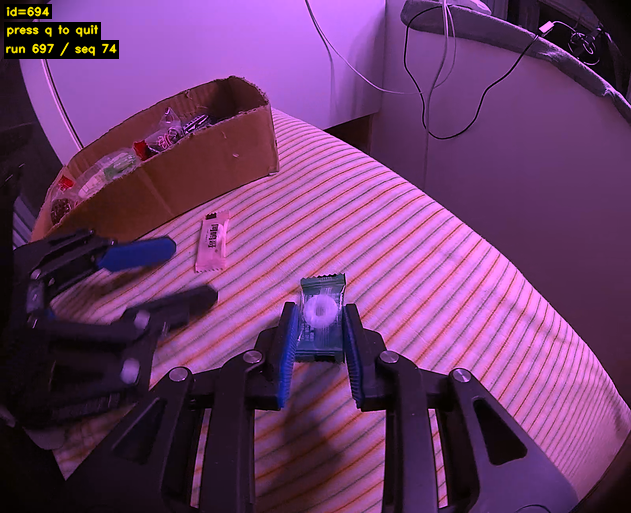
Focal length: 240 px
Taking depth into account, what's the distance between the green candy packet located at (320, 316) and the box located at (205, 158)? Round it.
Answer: ~5 inches
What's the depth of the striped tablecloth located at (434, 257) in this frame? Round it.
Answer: ~6 inches
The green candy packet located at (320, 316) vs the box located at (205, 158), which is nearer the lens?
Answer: The green candy packet
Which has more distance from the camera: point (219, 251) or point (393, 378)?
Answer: Point (219, 251)
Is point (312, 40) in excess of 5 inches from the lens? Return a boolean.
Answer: True
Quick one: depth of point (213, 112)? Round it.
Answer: ~10 inches
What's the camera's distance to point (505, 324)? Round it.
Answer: ~4 inches
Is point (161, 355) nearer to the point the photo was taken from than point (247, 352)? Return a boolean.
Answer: False
